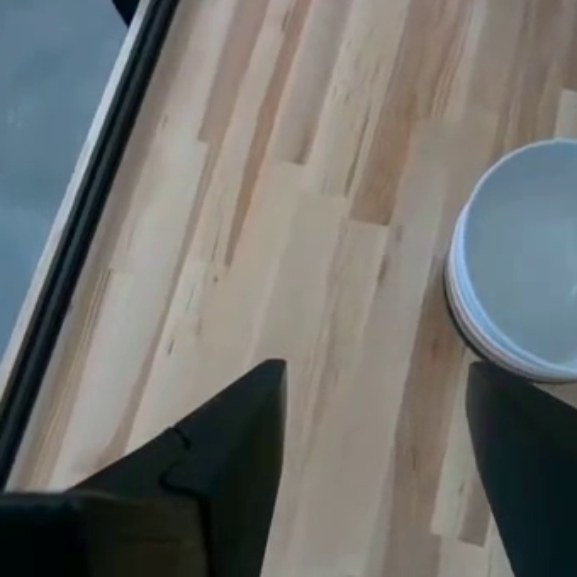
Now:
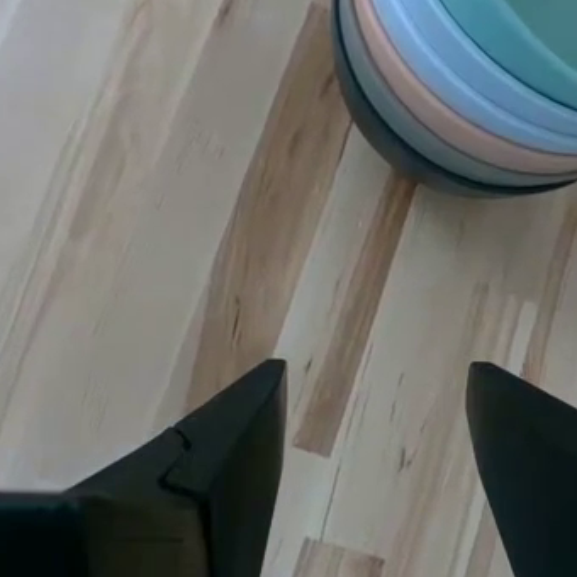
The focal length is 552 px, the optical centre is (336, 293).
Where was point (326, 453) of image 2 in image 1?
[481, 544]
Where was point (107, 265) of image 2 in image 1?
[336, 437]
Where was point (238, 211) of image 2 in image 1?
[406, 395]
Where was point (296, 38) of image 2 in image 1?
[426, 283]
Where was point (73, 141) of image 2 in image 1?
[309, 367]
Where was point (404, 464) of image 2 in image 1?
hidden
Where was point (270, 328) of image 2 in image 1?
[434, 466]
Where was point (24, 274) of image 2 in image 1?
[292, 447]
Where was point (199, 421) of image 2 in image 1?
on the gripper
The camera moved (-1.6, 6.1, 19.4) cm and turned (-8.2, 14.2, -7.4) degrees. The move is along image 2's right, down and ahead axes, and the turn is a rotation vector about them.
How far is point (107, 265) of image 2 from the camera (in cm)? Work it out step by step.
In image 1: (336, 437)
Lens distortion: small
Corrected for the turn = (336, 437) rotated by (8.2, -14.2, 7.4) degrees = (184, 348)
Parallax in y = 348 − 265 = 83 px
Pixels from centre = 348 − 293 = 55 px
Depth = (focal length × move down − pixels from centre × move ahead) ÷ parallax = (552 × 6.1 − 55 × 19.4) ÷ 83 = (3367.2 − 1067) ÷ 83 = 2300.2 ÷ 83 = 27.7 cm
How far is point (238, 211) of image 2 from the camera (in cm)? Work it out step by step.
In image 1: (406, 395)
Lens distortion: small
Corrected for the turn = (406, 395) rotated by (8.2, -14.2, 7.4) degrees = (260, 314)
Parallax in y = 314 − 211 = 103 px
Pixels from centre = 314 − 293 = 21 px
Depth = (focal length × move down − pixels from centre × move ahead) ÷ parallax = (552 × 6.1 − 21 × 19.4) ÷ 103 = (3367.2 − 407.4) ÷ 103 = 2959.8 ÷ 103 = 28.7 cm
